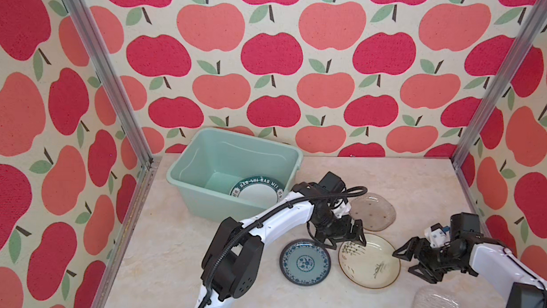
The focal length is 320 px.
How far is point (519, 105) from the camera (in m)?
0.95
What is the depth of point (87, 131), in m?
0.91
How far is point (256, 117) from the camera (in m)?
1.13
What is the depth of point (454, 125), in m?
1.16
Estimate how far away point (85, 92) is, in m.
0.91
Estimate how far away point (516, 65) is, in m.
0.95
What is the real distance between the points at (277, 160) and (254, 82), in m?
0.26
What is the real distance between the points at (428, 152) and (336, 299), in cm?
70.2
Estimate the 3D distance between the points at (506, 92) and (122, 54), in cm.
116.7
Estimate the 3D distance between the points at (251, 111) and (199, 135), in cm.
20.2
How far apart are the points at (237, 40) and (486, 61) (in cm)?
74.5
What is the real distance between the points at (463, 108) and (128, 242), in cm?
118.3
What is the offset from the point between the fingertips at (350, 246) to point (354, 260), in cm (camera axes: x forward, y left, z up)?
4.4, -2.2, -4.8
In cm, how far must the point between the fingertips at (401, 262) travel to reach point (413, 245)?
9.5
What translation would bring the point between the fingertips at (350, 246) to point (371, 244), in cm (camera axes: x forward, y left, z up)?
6.8, -7.9, -0.7
